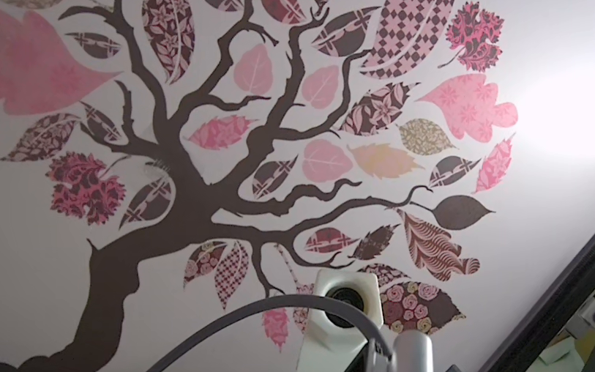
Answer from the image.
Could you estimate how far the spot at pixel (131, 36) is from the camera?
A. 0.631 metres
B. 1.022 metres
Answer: A
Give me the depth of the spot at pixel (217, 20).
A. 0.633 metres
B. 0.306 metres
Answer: A
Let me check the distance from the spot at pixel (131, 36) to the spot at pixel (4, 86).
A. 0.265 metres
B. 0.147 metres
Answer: B
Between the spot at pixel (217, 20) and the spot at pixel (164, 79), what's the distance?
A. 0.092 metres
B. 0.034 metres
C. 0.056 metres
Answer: A
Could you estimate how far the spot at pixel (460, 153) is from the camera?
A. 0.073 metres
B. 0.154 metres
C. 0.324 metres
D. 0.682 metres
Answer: D
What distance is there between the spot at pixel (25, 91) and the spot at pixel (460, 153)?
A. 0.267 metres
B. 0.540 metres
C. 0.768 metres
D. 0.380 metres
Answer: B
